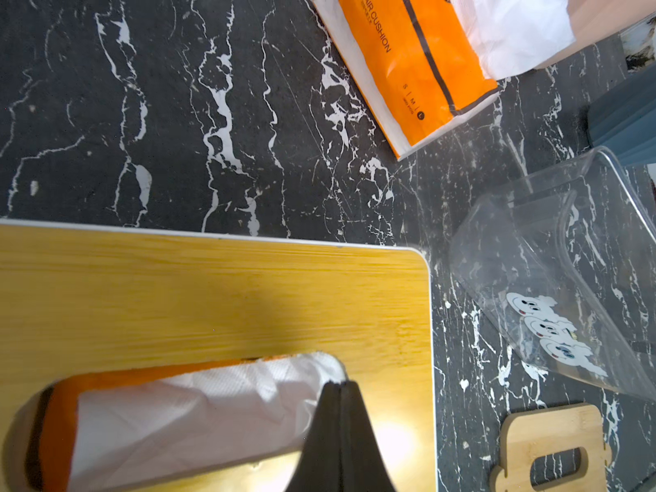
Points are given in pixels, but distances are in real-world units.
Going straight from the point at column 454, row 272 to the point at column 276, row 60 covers 25 cm.
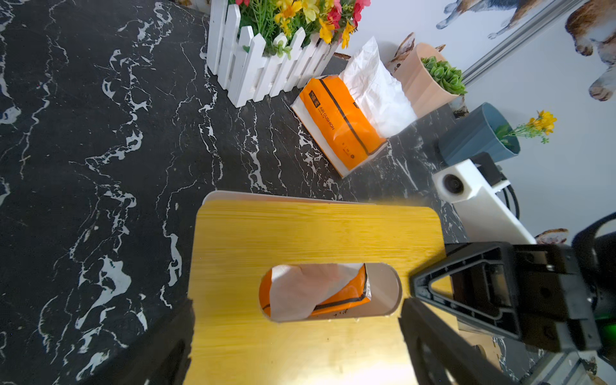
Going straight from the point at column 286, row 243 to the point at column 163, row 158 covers 21 cm.
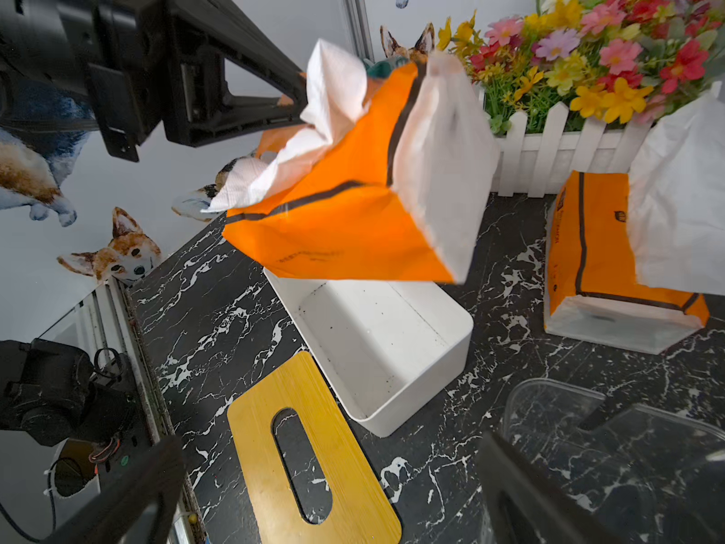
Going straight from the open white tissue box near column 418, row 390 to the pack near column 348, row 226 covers 17 cm.
